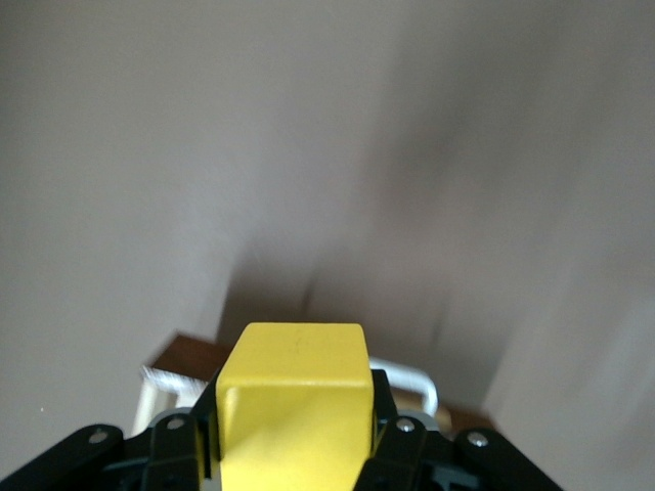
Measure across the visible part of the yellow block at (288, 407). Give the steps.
Real span: about 5.2 cm
Opposite edges: (218, 407), (372, 407)
Span in pixels = 372 - 218 = 154 px
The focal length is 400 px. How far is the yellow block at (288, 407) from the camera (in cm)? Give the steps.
Depth = focal length * real span / span in pixels = 400 * 5.2 / 154 = 13.5 cm
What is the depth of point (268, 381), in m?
0.131
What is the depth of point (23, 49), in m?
0.420
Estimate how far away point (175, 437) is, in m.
0.110
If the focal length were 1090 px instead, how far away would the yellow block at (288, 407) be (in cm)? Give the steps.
Depth = focal length * real span / span in pixels = 1090 * 5.2 / 154 = 36.8 cm
